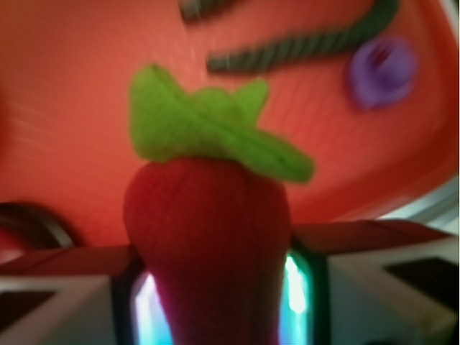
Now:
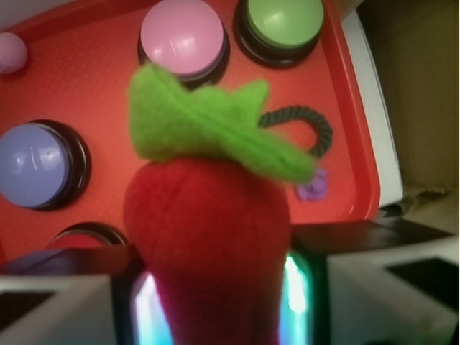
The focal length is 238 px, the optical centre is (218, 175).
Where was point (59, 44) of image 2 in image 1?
out of view
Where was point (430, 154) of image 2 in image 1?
out of view
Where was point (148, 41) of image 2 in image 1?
out of view
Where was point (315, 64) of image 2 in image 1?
out of view
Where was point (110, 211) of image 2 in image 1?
[32, 183]
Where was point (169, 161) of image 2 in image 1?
on the gripper
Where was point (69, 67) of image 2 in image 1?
out of view
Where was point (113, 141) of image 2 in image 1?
[15, 62]
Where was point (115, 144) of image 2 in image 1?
[17, 67]
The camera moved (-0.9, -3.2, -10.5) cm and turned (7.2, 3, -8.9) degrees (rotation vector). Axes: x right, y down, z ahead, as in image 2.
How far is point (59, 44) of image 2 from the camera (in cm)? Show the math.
Match in image 1: out of view, so can't triangulate
Depth ~ 22.0 cm
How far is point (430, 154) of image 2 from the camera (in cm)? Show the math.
Match in image 1: out of view, so can't triangulate
Depth ~ 23.2 cm
